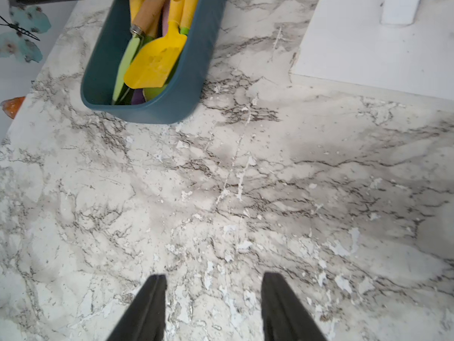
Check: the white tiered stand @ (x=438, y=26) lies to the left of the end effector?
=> No
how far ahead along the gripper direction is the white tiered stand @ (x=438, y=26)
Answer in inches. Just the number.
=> 6.8
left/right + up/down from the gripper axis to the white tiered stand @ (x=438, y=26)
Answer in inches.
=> right: 7.6, up: 3.0
